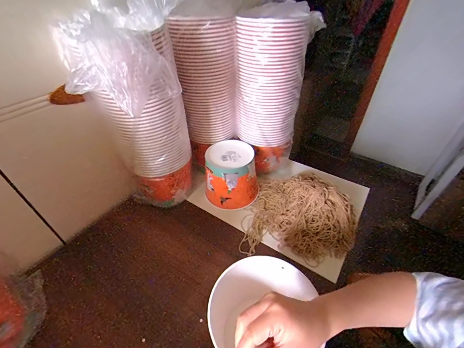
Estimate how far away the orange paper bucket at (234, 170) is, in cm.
65.7
